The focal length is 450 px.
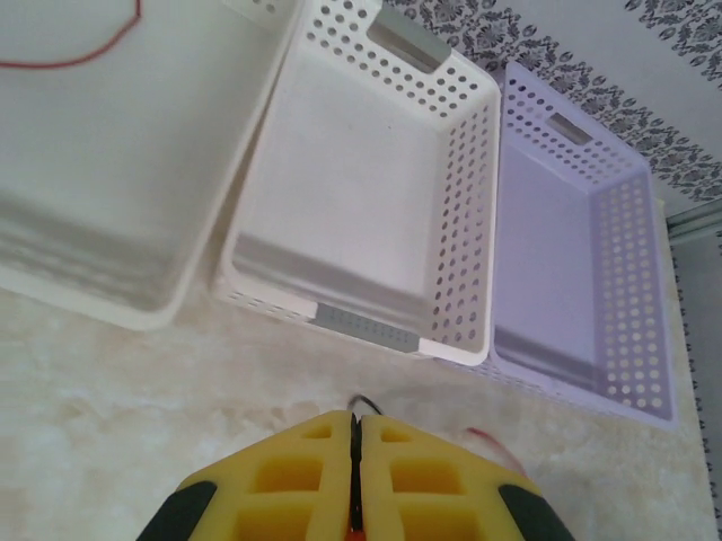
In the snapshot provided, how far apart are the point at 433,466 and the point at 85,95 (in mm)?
365

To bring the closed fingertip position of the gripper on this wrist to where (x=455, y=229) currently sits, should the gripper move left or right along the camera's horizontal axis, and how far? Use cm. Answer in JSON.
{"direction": "right", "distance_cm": 9.5}

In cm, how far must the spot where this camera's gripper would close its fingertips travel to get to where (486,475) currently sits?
3.3

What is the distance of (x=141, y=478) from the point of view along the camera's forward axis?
0.28 metres

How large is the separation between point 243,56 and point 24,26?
6.33 inches

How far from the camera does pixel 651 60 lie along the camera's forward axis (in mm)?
494

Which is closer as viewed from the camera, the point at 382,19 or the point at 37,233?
the point at 37,233

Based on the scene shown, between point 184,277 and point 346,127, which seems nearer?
point 184,277

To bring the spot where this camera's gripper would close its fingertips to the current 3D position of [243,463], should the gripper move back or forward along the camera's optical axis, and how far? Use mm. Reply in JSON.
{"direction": "back", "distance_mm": 24}

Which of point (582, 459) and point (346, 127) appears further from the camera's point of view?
point (582, 459)

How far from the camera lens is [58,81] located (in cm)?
31.6

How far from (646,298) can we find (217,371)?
18.64 inches

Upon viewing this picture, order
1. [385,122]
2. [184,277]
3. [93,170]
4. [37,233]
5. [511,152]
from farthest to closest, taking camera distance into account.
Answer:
[511,152]
[385,122]
[93,170]
[37,233]
[184,277]

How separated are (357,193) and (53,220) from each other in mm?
243

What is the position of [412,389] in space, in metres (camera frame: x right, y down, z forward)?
(0.052, 0.102, 0.393)

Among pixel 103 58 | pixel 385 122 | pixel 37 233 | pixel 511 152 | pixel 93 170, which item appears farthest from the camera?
pixel 511 152

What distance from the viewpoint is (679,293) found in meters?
0.74

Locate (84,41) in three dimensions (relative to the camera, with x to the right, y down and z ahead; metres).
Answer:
(-0.205, -0.177, 0.333)

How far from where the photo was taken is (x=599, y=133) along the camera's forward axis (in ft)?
1.74

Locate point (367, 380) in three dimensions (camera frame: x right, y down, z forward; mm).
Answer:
(12, 89, 374)

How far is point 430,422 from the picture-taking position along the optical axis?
393 millimetres

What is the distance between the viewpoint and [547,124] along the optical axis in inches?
20.79

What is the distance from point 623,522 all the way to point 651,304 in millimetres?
240

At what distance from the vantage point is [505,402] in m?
0.44

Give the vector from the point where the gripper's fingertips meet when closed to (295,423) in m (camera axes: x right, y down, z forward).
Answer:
(-0.045, 0.078, 0.240)

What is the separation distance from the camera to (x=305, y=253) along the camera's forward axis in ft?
1.24

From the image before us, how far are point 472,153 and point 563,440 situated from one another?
31.5 cm
